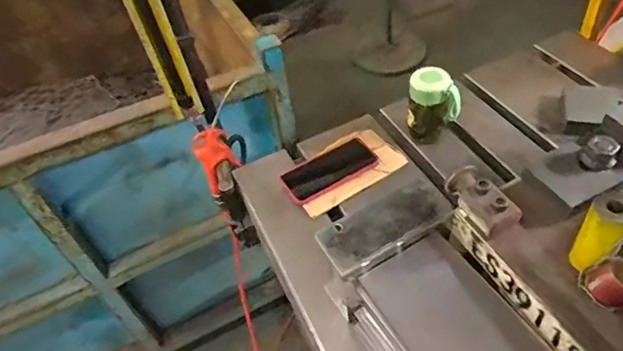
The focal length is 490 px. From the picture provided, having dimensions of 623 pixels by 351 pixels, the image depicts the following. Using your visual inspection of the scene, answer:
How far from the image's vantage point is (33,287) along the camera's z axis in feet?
4.033

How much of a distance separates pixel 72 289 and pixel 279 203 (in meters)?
0.698

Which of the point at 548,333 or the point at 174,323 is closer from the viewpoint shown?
the point at 548,333

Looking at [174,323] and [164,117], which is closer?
[164,117]

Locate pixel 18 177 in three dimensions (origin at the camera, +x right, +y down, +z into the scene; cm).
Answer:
(-58.5, 0.5, 99.9)

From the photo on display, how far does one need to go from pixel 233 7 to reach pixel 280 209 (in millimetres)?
657

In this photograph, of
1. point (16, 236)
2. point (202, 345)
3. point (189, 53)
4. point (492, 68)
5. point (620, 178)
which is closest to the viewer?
point (620, 178)

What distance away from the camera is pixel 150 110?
3.356 feet

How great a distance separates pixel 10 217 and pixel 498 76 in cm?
105.5

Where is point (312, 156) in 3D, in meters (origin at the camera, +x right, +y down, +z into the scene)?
(0.002, -0.034, 0.888)

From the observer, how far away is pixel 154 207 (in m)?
1.331

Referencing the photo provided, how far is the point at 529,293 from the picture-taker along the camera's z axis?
52.8cm

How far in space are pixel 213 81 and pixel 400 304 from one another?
678mm

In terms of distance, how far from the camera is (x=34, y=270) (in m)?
1.200

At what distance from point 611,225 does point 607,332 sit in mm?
116

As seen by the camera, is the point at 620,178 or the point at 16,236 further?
the point at 16,236

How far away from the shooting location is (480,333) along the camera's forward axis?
565 millimetres

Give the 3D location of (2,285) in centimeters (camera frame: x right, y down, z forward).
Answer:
(-74.1, 26.3, 120.0)

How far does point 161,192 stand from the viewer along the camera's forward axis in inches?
51.09

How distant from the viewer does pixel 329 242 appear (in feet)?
2.020

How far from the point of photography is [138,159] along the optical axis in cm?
113.1

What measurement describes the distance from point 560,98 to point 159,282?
44.03 inches

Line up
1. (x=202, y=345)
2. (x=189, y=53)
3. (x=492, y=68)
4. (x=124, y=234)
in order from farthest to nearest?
(x=202, y=345)
(x=124, y=234)
(x=492, y=68)
(x=189, y=53)
